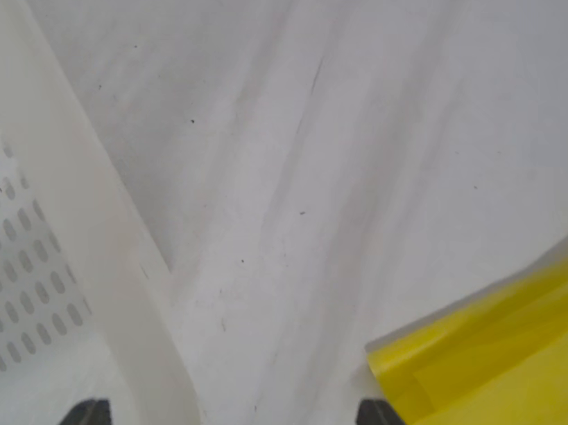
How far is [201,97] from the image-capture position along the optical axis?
0.197m

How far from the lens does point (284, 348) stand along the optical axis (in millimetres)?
207

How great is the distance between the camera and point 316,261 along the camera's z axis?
201 millimetres

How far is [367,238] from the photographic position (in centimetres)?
19.8

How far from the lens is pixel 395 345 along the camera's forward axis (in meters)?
0.200

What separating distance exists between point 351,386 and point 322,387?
1.2 centimetres

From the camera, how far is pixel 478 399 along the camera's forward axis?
0.187 meters

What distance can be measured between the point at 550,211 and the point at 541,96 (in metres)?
0.041

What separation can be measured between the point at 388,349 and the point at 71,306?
0.140 metres

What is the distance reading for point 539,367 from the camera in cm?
18.4

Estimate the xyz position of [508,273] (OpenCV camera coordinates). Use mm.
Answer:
(86, 21, 195)

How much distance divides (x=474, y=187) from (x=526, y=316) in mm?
48

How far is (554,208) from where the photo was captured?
0.627 feet

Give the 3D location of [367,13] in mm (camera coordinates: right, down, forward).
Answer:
(33, -76, 187)

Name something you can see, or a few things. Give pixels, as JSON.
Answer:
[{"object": "white perforated basket", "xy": [81, 178]}]
